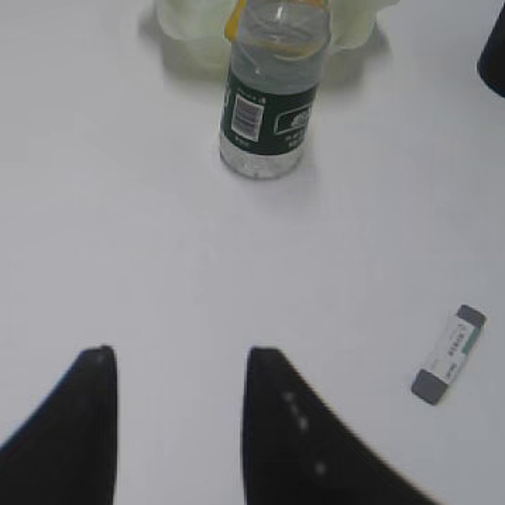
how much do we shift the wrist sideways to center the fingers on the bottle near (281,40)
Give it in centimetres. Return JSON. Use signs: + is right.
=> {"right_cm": 6.3}
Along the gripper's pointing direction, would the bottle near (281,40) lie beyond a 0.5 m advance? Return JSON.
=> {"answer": false}
